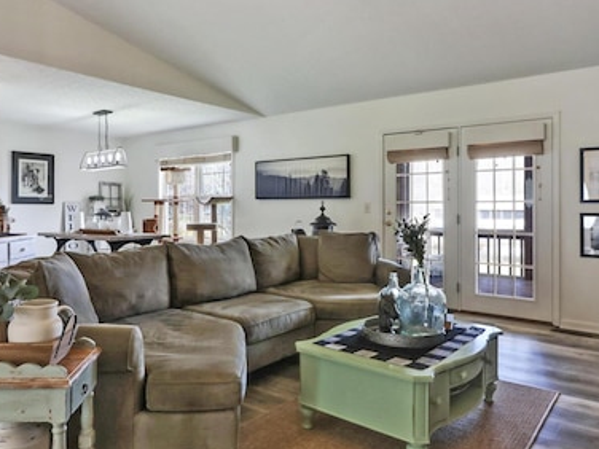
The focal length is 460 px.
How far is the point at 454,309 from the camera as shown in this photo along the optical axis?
4803mm

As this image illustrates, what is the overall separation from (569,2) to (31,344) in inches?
149

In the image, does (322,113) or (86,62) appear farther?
(322,113)

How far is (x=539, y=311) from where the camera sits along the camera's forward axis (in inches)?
171

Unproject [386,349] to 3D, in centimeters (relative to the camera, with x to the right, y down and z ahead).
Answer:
(42, 60, 225)

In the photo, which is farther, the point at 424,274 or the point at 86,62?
the point at 86,62

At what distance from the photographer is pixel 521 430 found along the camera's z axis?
7.73 feet

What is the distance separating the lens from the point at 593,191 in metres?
4.02

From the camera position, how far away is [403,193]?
506cm

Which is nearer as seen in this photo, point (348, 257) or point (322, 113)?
point (348, 257)

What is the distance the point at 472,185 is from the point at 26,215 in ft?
19.9

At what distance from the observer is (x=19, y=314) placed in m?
1.44

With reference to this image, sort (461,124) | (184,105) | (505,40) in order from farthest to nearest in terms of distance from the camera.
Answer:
(184,105)
(461,124)
(505,40)

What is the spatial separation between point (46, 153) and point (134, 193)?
5.06ft

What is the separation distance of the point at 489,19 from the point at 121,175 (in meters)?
6.44

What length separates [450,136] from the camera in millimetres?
4688

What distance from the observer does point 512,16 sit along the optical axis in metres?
3.46

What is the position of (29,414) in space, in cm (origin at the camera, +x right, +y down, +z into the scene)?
(-84, 59, 142)

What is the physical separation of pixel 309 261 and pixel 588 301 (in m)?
2.43

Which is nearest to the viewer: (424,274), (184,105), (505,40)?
(424,274)

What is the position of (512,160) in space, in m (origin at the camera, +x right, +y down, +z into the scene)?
(2.02, -0.62, 4.42)

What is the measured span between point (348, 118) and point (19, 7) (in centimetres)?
344

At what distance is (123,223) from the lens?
522 cm
